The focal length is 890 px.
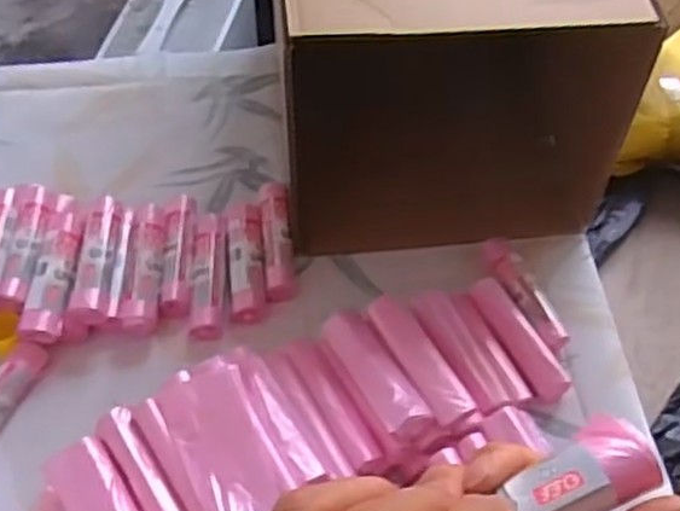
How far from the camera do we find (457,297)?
79.4 centimetres

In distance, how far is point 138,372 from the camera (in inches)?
30.49

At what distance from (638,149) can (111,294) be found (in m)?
0.954

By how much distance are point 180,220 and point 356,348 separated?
22.5 centimetres

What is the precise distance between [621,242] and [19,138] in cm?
92.3

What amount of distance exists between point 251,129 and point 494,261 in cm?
30.1

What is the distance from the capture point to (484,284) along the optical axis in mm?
801

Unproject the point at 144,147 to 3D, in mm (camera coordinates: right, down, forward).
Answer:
(-198, -109, 924)

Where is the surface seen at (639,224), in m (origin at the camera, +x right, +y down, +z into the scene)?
(0.492, -0.052, 1.422)

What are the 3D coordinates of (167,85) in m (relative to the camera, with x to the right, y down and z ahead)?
(-0.181, -0.180, 0.958)

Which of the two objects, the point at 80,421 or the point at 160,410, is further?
the point at 80,421

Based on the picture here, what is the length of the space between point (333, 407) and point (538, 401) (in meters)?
0.184

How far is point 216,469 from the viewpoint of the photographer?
24.67 inches

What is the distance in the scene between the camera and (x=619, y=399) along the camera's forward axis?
0.762 meters

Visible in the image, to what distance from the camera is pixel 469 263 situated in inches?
32.32

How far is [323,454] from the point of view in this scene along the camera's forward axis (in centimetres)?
65.7

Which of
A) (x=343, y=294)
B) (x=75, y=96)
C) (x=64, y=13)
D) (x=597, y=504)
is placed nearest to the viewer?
(x=597, y=504)

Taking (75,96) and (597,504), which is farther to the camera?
(75,96)

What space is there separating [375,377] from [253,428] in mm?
111

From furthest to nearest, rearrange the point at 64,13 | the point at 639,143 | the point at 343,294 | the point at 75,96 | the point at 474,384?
the point at 64,13 > the point at 639,143 > the point at 75,96 > the point at 343,294 > the point at 474,384

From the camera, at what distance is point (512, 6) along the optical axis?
65.8 centimetres

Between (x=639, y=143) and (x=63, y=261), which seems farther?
(x=639, y=143)

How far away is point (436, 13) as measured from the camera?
66.3cm
